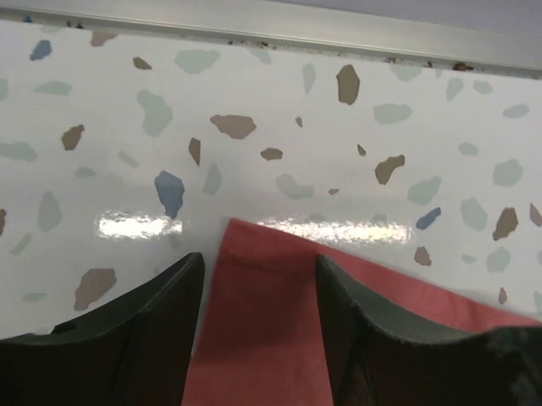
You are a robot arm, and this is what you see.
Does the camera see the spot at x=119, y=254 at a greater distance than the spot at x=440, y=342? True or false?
true

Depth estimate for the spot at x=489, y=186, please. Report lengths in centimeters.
17.6 centimeters

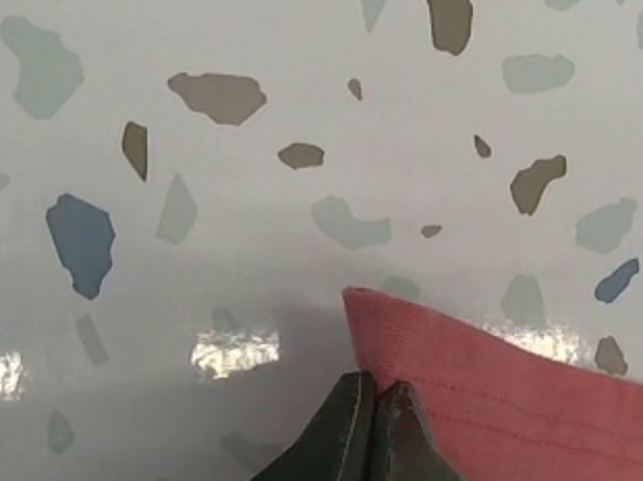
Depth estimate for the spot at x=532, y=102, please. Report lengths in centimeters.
20.3 centimeters

